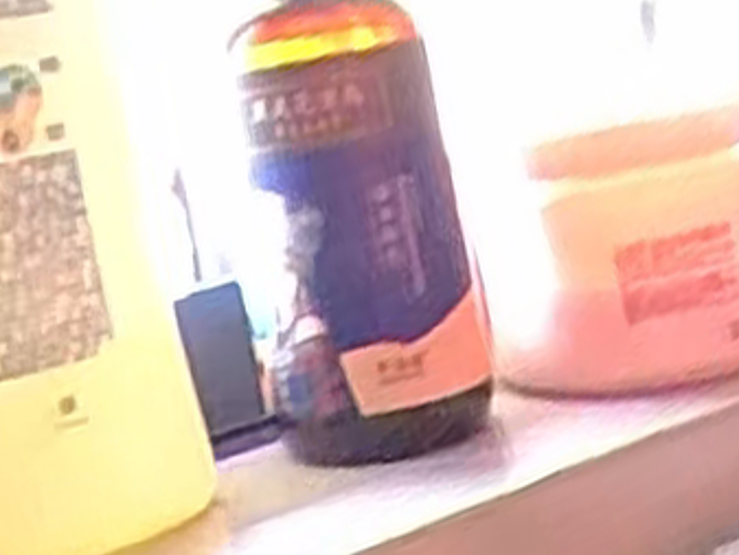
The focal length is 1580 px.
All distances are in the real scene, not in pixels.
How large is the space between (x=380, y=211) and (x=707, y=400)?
0.119 meters

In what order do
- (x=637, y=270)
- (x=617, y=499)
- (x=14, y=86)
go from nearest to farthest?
(x=14, y=86), (x=617, y=499), (x=637, y=270)

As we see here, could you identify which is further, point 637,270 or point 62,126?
point 637,270

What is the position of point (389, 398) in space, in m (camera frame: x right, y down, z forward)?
(0.006, 0.036, 0.470)

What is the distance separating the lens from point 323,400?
477 millimetres

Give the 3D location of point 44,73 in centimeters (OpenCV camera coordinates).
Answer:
(-8.6, -5.4, 41.5)

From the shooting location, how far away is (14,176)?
1.338 ft

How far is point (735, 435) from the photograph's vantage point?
1.598 ft

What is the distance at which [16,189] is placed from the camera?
407 mm

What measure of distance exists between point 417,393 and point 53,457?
0.113 metres

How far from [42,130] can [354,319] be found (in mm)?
109

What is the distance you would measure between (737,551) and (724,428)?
2.17 inches

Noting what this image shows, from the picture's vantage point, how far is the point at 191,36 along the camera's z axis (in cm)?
46.6

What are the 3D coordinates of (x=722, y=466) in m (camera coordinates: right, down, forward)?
(0.104, 0.056, 0.475)

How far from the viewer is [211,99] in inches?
20.74

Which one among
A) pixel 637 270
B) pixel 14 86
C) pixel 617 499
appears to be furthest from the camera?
pixel 637 270

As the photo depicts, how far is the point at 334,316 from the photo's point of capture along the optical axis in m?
0.466

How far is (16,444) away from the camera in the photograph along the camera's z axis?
1.340 ft

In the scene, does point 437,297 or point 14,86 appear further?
point 437,297

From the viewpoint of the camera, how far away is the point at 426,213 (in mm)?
478

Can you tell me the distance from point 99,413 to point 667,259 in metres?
0.189

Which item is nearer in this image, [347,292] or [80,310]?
[80,310]
